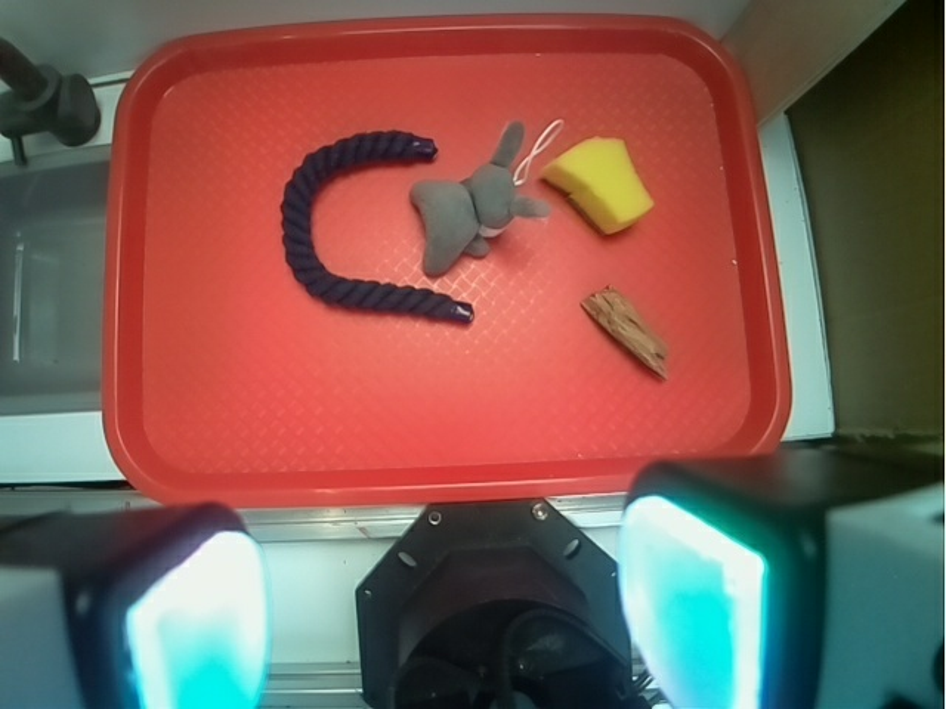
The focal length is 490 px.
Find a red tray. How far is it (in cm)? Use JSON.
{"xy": [294, 429], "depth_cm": 28.6}
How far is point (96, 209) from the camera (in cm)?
30.6
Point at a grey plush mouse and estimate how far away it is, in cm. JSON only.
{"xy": [464, 213], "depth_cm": 26.4}
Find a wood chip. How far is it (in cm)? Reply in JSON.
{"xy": [627, 330], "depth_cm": 27.5}
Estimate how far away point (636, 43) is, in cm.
30.2
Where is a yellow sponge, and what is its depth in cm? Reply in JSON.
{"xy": [600, 183], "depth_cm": 27.1}
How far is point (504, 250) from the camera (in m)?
0.296
